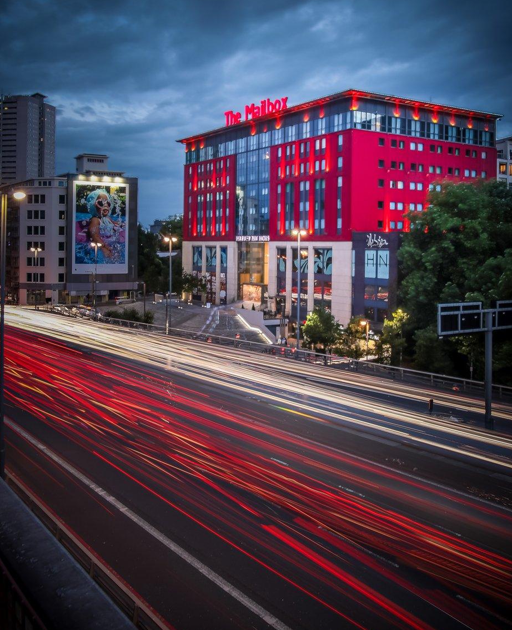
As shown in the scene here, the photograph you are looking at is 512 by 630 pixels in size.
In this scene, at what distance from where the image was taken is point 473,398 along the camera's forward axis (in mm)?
30415

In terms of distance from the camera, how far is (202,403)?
27091 millimetres

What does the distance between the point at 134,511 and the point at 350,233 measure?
60069 millimetres

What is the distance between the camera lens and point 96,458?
61.7ft

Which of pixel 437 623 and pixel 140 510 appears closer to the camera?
pixel 437 623

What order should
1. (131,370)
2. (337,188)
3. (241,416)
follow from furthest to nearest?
(337,188) > (131,370) > (241,416)

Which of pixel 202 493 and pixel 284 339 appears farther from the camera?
pixel 284 339

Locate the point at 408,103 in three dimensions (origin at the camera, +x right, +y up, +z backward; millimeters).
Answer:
(20549, 28369, -75741)

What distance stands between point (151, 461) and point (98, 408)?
783 centimetres

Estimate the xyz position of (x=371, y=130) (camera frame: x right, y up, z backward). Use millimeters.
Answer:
(15141, 24061, -73747)

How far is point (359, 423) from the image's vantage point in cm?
2424

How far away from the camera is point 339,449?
2054 cm

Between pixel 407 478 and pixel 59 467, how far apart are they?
11.0m

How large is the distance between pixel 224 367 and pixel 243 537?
76.2 feet

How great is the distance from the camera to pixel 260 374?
3474cm

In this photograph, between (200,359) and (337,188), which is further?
(337,188)

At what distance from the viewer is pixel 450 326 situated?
25.8m

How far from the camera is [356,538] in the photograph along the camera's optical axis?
1348 centimetres

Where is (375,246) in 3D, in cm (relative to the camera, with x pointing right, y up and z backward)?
(1330, 755, -6252)

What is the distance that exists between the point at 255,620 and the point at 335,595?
178 centimetres

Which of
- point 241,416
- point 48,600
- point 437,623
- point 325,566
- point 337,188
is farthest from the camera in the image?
point 337,188

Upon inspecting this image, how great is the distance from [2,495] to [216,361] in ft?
88.6

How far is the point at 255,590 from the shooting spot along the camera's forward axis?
36.9ft
